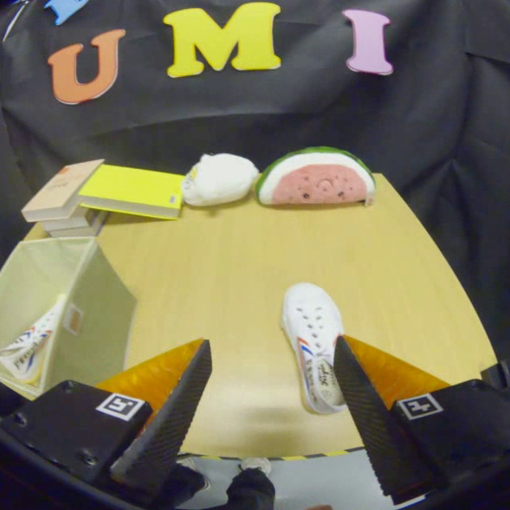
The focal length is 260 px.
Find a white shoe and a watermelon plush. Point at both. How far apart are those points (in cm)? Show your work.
White shoe: at (312, 325), depth ≈ 32.3 cm
Watermelon plush: at (316, 176), depth ≈ 58.4 cm
Difference across the image ≈ 29.8 cm
Depth difference = 58.4 - 32.3 = 26.1 cm
Total distance = √(difference across the image² + depth difference²) = √(29.8² + 26.1²) = 39.6 cm
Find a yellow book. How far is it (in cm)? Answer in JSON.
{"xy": [129, 190], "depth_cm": 56.7}
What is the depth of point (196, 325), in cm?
38.7
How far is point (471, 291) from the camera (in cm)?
75.4
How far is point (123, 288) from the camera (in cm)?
37.8
